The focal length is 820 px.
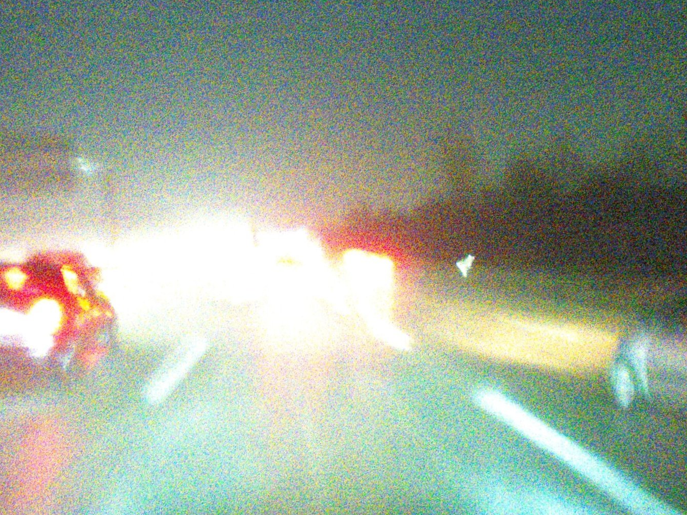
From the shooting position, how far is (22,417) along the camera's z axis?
7.79 metres

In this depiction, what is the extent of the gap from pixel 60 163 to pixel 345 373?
48306 mm

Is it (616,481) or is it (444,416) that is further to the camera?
(444,416)

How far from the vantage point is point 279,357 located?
12.8 meters

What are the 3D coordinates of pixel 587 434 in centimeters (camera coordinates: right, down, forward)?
(219, 151, 750)

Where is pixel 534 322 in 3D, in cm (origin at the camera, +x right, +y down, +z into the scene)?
(469, 153, 2042)

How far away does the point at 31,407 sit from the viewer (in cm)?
786

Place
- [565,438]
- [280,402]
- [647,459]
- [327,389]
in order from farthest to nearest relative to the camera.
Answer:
[327,389], [280,402], [565,438], [647,459]

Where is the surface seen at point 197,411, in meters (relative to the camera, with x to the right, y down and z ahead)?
(-1.48, 1.48, 8.27)

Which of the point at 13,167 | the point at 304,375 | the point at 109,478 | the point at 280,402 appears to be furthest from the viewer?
the point at 13,167

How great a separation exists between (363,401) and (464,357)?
13.9 ft

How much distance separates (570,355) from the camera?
13.9 m

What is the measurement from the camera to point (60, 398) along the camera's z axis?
28.8 ft

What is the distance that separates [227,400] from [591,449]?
4.05m

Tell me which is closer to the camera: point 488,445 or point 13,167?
point 488,445

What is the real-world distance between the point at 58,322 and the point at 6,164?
167ft

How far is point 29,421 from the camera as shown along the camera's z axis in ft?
25.0

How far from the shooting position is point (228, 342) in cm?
1504

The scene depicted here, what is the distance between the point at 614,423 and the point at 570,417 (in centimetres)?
43

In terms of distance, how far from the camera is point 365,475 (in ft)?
19.4

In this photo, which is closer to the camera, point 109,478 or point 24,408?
point 109,478

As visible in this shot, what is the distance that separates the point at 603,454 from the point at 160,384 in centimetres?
547

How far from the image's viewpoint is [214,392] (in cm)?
946
